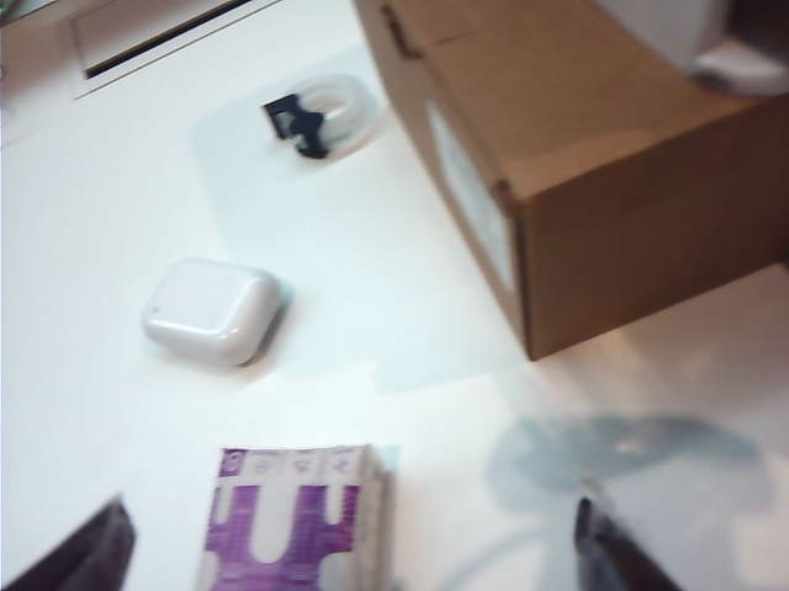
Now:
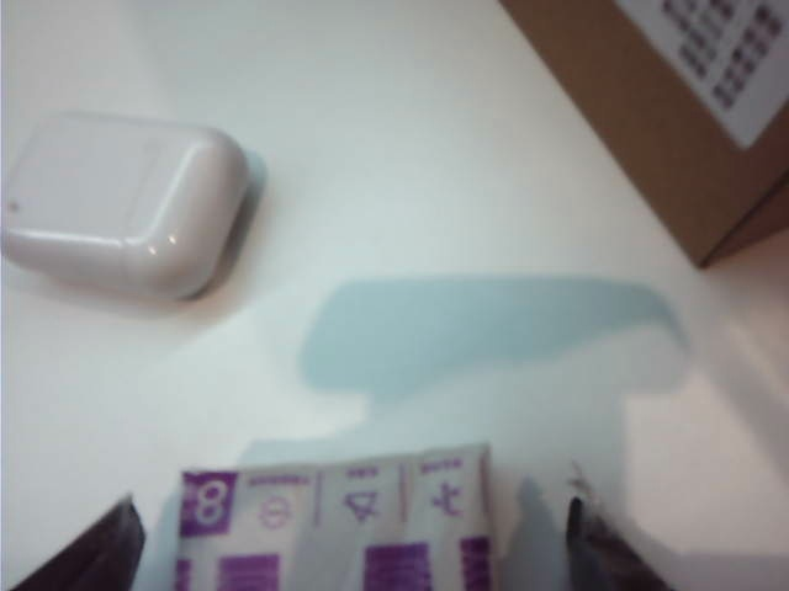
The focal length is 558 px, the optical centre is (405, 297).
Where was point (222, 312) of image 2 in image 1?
[258, 373]
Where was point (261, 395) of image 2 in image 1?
[274, 422]
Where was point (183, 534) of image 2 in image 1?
[219, 476]
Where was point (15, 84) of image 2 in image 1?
[159, 235]
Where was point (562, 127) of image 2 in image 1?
[467, 272]
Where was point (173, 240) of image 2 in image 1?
[234, 332]
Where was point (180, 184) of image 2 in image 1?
[241, 302]
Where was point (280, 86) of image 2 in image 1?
[308, 242]
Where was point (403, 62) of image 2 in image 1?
[381, 229]
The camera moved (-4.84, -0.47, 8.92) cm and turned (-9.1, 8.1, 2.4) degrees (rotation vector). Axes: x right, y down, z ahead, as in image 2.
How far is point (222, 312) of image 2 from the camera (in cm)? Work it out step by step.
Match in image 1: (258, 373)
Lens distortion: small
Without the rotation = (258, 373) rotated by (9.1, -8.1, -2.4) degrees = (173, 293)
Disparity in x = 173 - 222 = -49 px
Pixels from centre = 173 - 405 = -232 px
Depth = (focal length × move right - pixels from centre × move ahead) / disparity = (558 × (-4.84) - (-232) × 8.92) / (-49) = (-2700.72 - (-2069.44)) / (-49) = -631.28 / (-49) = 12.9 cm
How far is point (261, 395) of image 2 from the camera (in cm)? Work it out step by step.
Match in image 1: (274, 422)
Lens distortion: small
Without the rotation = (274, 422) rotated by (9.1, -8.1, -2.4) degrees = (195, 342)
Disparity in x = 195 - 261 = -66 px
Pixels from centre = 195 - 405 = -210 px
Depth = (focal length × move right - pixels from centre × move ahead) / disparity = (558 × (-4.84) - (-210) × 8.92) / (-66) = (-2700.72 - (-1873.2)) / (-66) = -827.52 / (-66) = 12.5 cm
